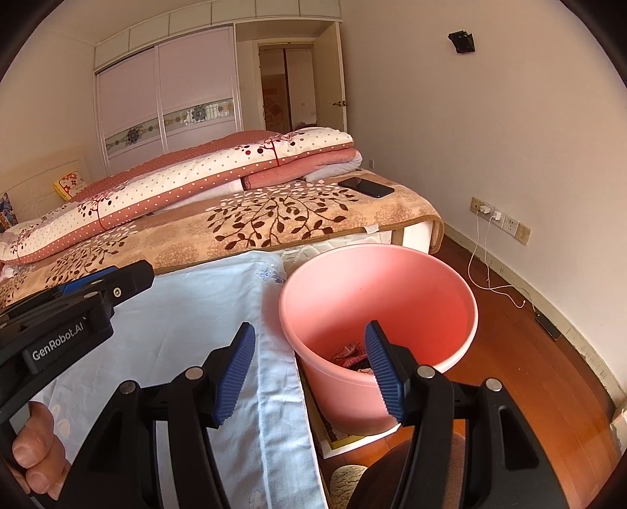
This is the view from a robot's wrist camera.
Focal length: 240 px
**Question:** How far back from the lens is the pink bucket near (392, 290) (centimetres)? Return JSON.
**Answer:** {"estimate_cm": 35.5}

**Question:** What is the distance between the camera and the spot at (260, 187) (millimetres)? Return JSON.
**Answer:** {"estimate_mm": 687}

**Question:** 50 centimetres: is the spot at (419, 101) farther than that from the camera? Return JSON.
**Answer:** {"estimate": true}

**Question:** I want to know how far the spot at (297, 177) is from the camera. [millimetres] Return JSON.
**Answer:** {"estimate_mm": 708}

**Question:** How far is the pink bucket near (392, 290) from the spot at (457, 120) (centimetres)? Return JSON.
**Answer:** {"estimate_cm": 133.0}

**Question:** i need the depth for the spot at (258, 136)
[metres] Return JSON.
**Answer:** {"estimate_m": 1.374}

